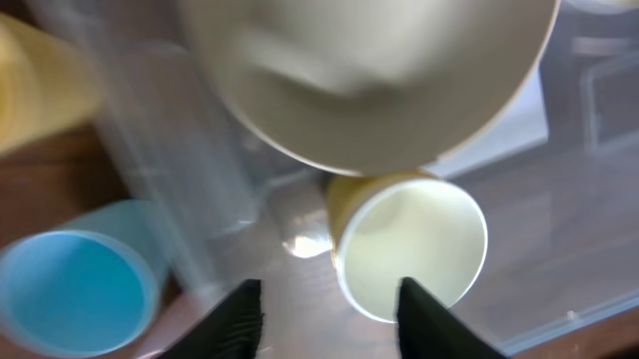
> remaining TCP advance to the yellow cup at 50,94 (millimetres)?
96 millimeters
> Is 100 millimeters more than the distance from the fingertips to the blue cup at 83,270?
no
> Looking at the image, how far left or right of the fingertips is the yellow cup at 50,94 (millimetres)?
139 millimeters left
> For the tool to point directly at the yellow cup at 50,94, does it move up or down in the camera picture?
up
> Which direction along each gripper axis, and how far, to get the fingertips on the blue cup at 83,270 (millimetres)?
158 millimeters left, then 76 millimeters down, then 94 millimeters forward
